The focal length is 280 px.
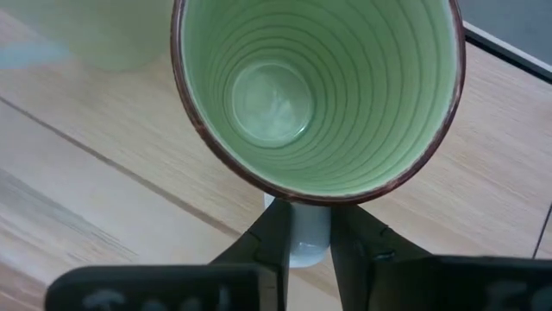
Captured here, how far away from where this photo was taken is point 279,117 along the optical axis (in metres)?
0.166

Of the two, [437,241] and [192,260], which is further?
[192,260]

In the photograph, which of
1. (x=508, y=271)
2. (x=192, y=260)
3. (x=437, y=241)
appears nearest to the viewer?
(x=508, y=271)

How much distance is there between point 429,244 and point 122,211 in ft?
0.735

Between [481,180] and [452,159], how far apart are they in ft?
0.080

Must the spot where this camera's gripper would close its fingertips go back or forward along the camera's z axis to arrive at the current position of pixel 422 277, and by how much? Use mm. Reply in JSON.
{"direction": "back", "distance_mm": 63}

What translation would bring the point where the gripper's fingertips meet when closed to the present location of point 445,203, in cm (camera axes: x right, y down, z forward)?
(10.4, 1.3, 7.8)

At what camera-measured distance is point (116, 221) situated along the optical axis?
216 mm

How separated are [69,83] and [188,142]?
0.100 m

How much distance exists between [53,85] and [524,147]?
342mm

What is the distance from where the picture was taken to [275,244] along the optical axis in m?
0.069

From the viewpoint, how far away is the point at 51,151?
0.736 feet

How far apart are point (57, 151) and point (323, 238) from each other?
23.4cm

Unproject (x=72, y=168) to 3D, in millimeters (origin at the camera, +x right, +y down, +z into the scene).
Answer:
(-163, 10, 223)

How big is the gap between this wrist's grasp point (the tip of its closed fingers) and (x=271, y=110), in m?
0.074

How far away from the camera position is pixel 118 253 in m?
0.212

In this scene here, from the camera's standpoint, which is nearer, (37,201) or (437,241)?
(437,241)

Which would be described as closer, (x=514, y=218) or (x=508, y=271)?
(x=508, y=271)

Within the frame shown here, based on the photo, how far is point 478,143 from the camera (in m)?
0.195

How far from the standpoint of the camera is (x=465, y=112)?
0.198 meters

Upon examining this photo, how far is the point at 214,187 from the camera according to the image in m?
0.198

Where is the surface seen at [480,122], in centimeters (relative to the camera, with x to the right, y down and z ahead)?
(14.6, -2.5, 19.8)

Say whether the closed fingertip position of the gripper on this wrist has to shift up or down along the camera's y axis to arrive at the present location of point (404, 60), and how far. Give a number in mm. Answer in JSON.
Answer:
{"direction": "up", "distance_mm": 52}

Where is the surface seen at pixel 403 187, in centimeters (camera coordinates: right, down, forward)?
(8.6, 2.1, 18.9)

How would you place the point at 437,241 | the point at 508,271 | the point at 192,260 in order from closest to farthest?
the point at 508,271, the point at 437,241, the point at 192,260

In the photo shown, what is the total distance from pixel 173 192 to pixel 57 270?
108mm

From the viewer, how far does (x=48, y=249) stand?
0.694 ft
